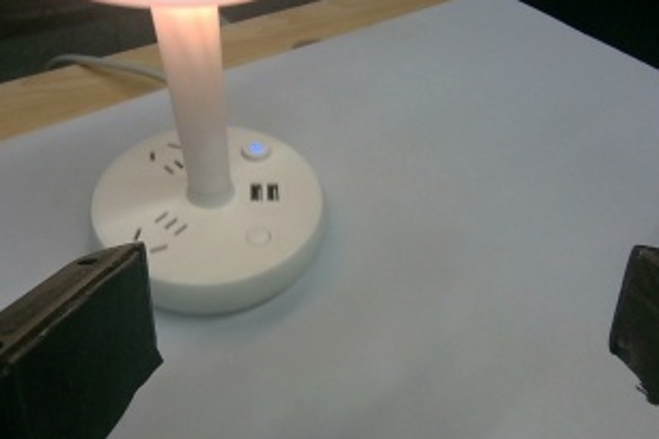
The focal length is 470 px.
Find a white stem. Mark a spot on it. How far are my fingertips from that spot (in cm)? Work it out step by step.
Where the fingertips would meet: at (378, 274), depth ≈ 11.4 cm
White stem: at (188, 26), depth ≈ 16.3 cm
Ahead = object depth − fingertip depth = 16.3 − 11.4 = 4.9 cm
Right of the fingertips ≈ -6.2 cm
Down from the fingertips ≈ -8.4 cm
Total distance = √(ahead² + right² + down²) = √(4.9² + (-6.2)² + (-8.4)²) = 11.5 cm
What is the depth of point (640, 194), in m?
0.327
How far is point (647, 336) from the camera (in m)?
0.080
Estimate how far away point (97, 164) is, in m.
0.285
